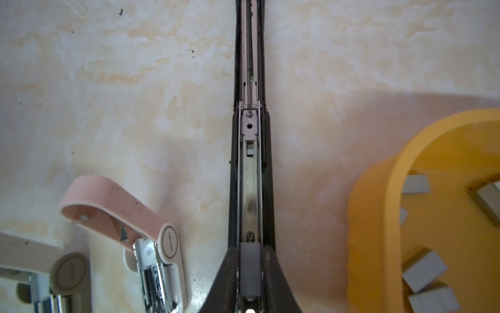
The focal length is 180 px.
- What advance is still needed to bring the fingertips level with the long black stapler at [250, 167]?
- Roughly 0.040 m.
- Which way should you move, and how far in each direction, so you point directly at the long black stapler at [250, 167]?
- 0.003 m to the right, then 0.028 m up.
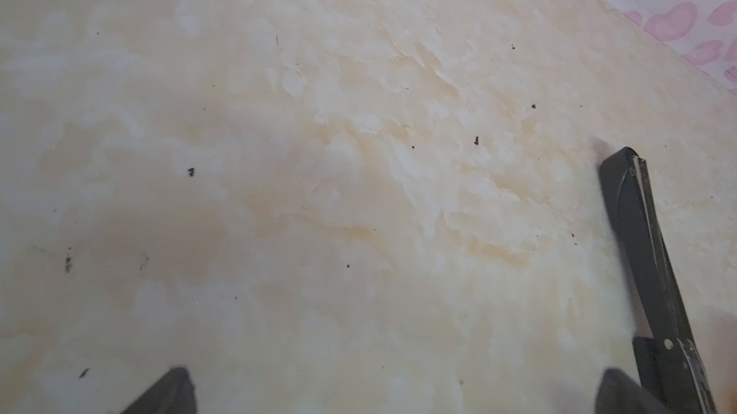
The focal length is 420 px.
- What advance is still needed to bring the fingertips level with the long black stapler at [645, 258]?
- Roughly 0.183 m.
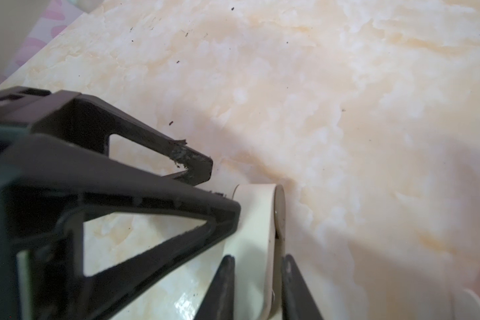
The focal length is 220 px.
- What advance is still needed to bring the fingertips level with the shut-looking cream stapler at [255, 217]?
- Roughly 0.021 m.
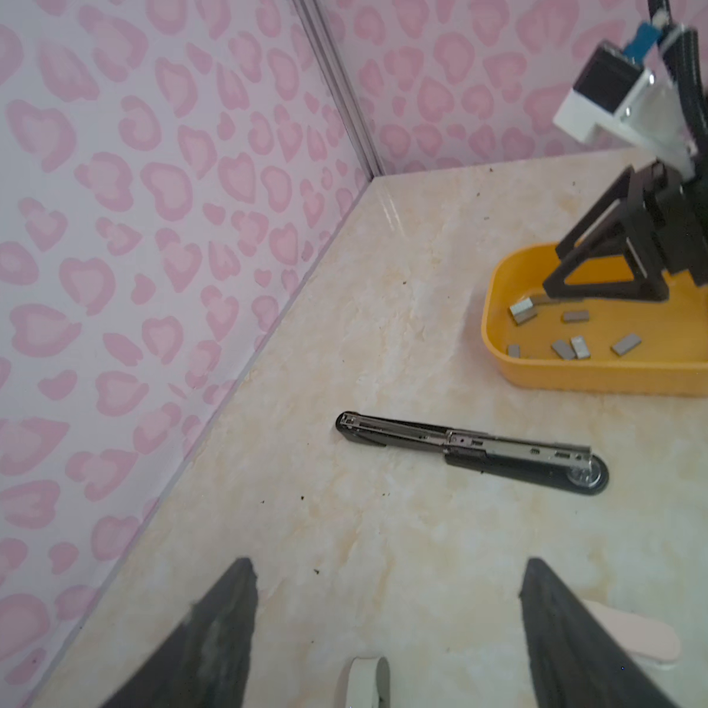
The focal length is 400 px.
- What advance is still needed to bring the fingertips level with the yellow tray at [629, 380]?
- Roughly 0.256 m.
